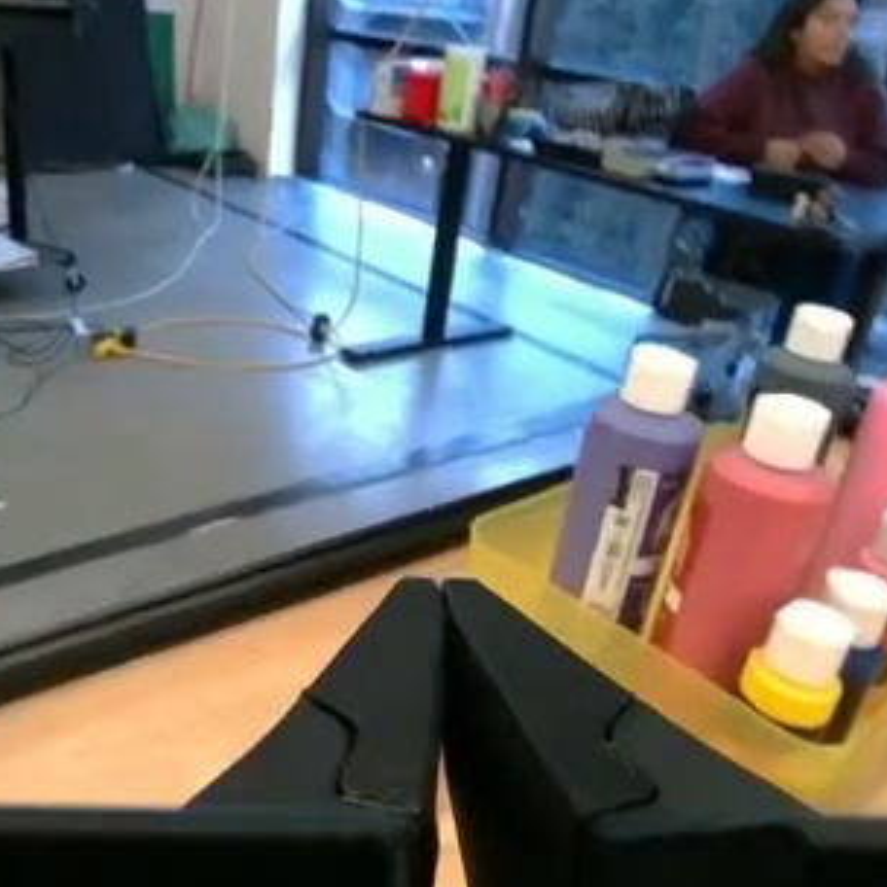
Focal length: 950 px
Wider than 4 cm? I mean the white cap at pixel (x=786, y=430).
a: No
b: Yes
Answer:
a
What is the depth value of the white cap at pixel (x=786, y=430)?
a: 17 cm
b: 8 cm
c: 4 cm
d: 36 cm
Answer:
d
